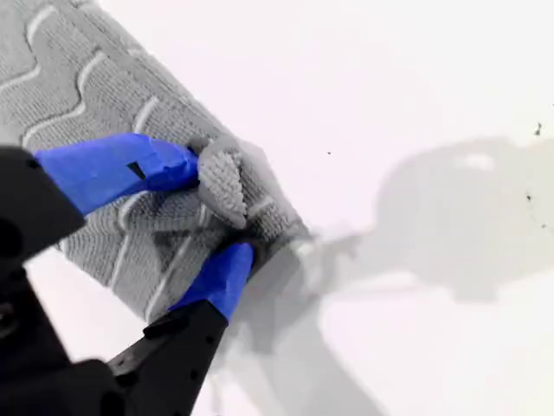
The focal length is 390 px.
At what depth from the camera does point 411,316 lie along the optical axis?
0.15m

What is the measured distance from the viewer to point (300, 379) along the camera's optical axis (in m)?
0.18

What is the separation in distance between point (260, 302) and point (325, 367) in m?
0.04

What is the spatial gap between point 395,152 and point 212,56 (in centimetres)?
7.4

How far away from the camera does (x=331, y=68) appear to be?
4.98 inches

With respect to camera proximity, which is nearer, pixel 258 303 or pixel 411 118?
pixel 411 118

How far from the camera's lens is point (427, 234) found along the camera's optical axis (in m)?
0.14

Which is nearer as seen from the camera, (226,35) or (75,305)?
(226,35)

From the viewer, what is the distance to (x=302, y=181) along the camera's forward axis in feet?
0.48

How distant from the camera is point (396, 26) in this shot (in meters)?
0.11

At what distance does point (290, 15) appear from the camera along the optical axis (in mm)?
125

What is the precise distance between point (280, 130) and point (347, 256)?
0.179ft

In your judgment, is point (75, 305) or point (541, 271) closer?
point (541, 271)

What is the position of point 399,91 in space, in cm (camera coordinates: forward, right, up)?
(12.0, 3.6, 3.5)

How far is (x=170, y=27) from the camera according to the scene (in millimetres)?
145

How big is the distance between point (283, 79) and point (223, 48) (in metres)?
0.03

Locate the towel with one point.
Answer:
[78,105]

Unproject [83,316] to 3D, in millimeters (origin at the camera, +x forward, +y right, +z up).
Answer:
(213, -106, -59)
